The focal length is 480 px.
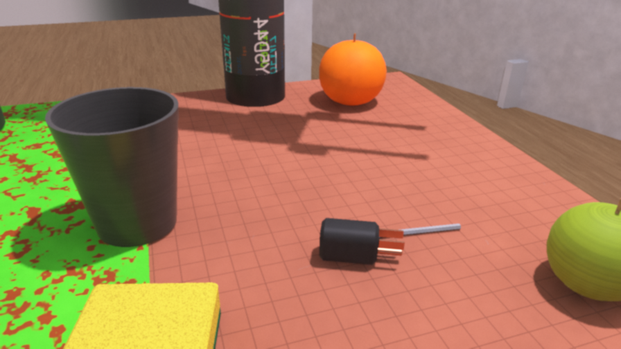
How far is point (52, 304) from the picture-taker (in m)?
0.298

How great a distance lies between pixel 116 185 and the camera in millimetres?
313

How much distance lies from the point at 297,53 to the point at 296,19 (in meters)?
0.167

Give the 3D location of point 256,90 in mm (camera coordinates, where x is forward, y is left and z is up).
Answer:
(575, 64, 101)

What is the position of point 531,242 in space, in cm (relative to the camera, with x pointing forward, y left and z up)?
(36.3, -16.7, -5.2)

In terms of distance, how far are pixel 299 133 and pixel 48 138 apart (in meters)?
0.261

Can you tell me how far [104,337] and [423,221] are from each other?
24.4 centimetres

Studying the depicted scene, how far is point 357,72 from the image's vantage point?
54.6cm

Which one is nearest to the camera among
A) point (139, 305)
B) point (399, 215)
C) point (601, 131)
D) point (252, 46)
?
point (139, 305)

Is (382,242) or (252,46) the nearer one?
(382,242)

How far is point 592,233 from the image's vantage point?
0.288 meters

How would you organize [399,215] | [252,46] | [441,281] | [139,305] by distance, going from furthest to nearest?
[252,46]
[399,215]
[441,281]
[139,305]

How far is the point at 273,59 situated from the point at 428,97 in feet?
0.681

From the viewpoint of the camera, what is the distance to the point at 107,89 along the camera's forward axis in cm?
35.6

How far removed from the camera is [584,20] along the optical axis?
2280 millimetres

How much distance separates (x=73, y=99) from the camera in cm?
34.0

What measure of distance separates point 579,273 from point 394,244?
4.42 inches

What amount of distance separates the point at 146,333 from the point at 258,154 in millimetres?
254

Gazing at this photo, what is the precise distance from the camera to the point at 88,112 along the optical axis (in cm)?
35.1

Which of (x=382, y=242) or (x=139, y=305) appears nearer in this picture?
(x=139, y=305)

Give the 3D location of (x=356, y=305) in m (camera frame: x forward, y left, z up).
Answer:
(0.305, -0.029, -0.083)

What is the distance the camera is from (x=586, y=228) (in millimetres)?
291

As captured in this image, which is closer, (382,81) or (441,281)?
(441,281)
